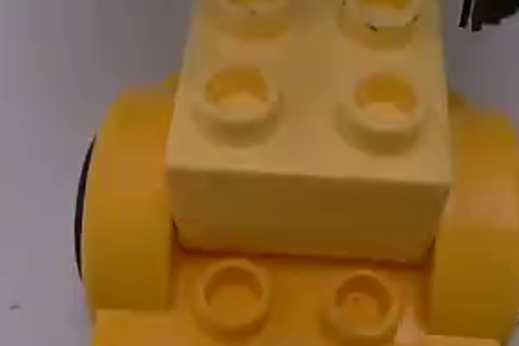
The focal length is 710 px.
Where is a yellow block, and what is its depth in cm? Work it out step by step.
Position in the image: (310, 133)
Edge pixels: (175, 104), (446, 114)
Size in the image = √((446 − 175)² + (114 − 104)²) = 271 px
Actual size ≈ 3.2 cm
Distance = focal length × actual size ÷ size in the image = 710 × 3.2 ÷ 271 = 8.4 cm
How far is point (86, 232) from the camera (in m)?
0.090
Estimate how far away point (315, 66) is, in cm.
8.7
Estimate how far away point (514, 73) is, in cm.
14.0
